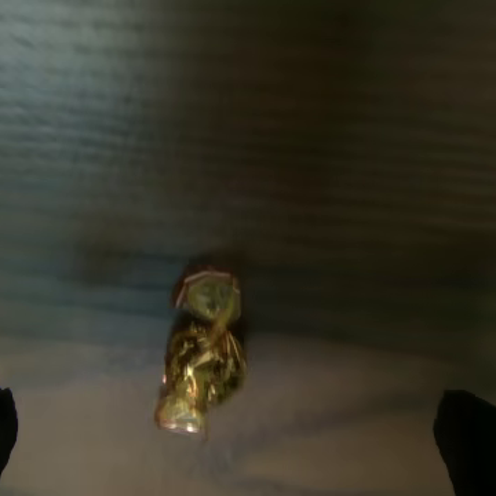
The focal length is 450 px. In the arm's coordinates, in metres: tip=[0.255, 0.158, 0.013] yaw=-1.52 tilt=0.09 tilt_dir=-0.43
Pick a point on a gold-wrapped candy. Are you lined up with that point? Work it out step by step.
Gold-wrapped candy: at (203, 376)
Going straight down, the gripper lands at: (229, 336)
Offset right in the image ≈ -0.007 m
Offset up in the image ≈ -0.011 m
Image right, in the arm's axes = (cos(yaw), sin(yaw)) = (cos(-1.52), sin(-1.52)) = (0.051, -0.999)
Image up, in the arm's axes = (-sin(yaw), cos(yaw)) = (0.999, 0.051)
Move = offset right * image right + offset up * image up = -0.007 * (0.051, -0.999) + (-0.011) * (0.999, 0.051) = (-0.011, 0.006) m
New position = tip + move = (0.255, 0.158) + (-0.011, 0.006) = (0.244, 0.164) m
Length of the move = sqrt((-0.011)^2 + 0.006^2) = 0.013 m
Lined up (within 0.02 m)? 0.013 < 0.02, so yes
